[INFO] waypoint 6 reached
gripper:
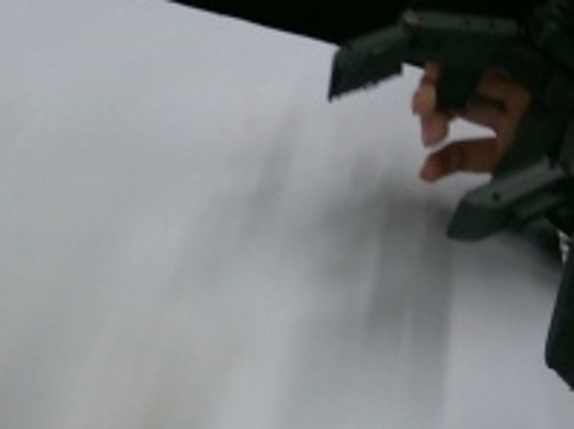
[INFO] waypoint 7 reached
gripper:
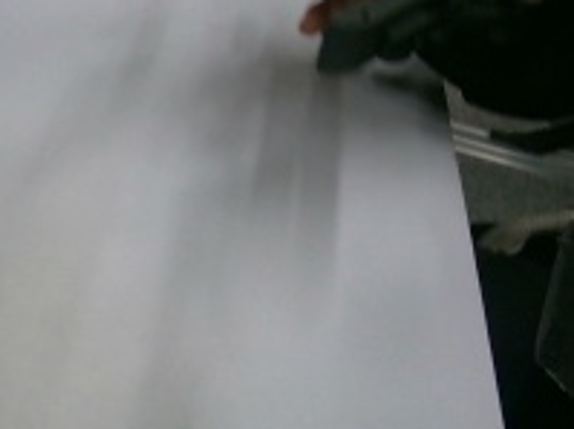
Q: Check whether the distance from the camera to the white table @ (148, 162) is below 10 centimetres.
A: no
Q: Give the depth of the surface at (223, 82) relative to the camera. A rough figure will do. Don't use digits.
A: thirty-three centimetres
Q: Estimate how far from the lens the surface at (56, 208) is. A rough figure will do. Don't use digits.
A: twenty-five centimetres
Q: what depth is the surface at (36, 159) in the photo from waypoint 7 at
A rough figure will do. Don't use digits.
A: twenty-six centimetres
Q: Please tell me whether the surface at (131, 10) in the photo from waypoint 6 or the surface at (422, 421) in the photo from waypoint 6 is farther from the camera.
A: the surface at (131, 10) in the photo from waypoint 6
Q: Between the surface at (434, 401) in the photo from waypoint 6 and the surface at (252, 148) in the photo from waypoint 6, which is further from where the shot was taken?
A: the surface at (252, 148) in the photo from waypoint 6
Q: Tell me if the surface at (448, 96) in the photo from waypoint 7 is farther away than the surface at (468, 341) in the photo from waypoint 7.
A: yes
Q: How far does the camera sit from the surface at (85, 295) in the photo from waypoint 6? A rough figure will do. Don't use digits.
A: twenty-nine centimetres
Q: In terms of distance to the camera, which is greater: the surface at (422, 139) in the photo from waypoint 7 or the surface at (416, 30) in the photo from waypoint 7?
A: the surface at (422, 139) in the photo from waypoint 7
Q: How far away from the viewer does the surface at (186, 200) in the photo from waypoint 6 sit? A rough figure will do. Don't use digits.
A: thirty-five centimetres
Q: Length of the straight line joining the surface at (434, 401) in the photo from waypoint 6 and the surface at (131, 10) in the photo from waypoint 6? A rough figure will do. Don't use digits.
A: thirty-five centimetres
